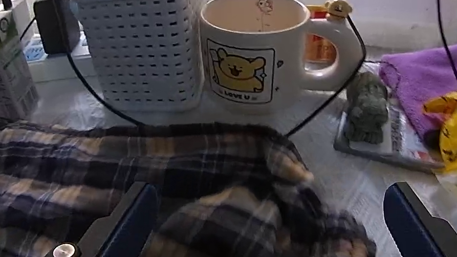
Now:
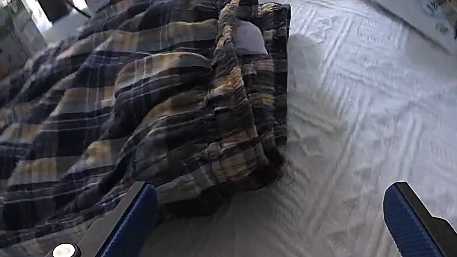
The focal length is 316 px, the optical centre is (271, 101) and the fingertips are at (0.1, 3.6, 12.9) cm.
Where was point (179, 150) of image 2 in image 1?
out of view
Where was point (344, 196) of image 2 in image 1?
out of view
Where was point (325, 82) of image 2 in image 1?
out of view
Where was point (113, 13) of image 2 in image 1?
[141, 158]
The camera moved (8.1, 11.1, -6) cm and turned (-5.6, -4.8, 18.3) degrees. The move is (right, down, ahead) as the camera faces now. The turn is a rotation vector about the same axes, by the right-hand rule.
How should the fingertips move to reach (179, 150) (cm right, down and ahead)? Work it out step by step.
Same point in image 1: out of view, so can't triangulate
Depth by eye ≈ 13.4 cm
Right of the camera ≈ -4.1 cm
Down from the camera ≈ 2.2 cm
Offset = (right, down, depth) − fingertips = (-4.1, 2.2, 13.4) − (0.1, 3.6, 12.9) = (-4.2, -1.4, 0.5) cm
If I closed now, would that point be between the fingertips? maybe
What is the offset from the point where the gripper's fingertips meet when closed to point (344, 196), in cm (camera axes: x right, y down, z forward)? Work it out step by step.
Same point in image 1: out of view, so can't triangulate
Depth by eye ≈ 13.6 cm
Right of the camera ≈ 3.3 cm
Down from the camera ≈ 4.3 cm
Offset = (right, down, depth) − fingertips = (3.3, 4.3, 13.6) − (0.1, 3.6, 12.9) = (3.2, 0.7, 0.7) cm
If I closed now, would that point be between the fingertips? maybe
